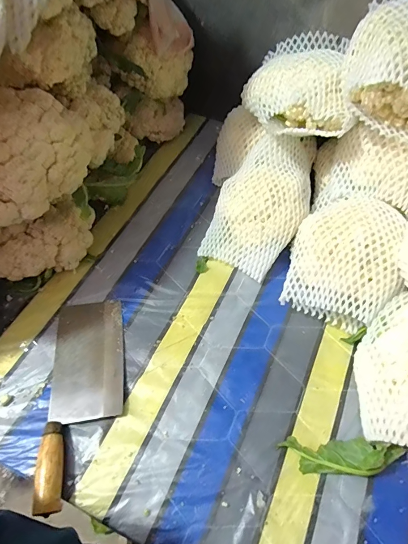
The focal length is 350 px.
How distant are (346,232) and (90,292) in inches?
16.45

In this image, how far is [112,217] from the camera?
662mm

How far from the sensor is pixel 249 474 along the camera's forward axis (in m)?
0.433

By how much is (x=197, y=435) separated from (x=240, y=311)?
0.200m

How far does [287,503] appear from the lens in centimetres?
41.9

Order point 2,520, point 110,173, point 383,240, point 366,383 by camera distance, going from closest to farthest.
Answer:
point 2,520, point 366,383, point 383,240, point 110,173

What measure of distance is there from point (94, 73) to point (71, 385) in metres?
0.520

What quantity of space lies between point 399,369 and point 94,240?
1.668ft

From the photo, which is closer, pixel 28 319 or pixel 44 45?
pixel 44 45

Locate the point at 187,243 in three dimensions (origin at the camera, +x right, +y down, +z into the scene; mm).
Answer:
(-30, -52, 637)

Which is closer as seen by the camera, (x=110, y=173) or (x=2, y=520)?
(x=2, y=520)

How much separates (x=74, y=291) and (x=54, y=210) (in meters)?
0.131

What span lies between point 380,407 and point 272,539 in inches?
7.99

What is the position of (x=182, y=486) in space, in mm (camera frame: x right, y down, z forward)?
(-26, 266, 425)

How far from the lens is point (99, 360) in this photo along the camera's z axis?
1.672ft

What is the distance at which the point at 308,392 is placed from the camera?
498 mm

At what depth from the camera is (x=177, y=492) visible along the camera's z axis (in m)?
0.422

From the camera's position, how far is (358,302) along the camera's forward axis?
19.45 inches

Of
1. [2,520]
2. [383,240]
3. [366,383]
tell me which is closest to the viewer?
[2,520]

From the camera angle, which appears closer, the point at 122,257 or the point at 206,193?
the point at 122,257

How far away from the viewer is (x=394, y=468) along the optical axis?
439mm

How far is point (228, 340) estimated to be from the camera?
53.7cm

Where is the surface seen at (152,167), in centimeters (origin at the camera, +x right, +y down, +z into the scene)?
(-10.7, -21.8, 74.0)
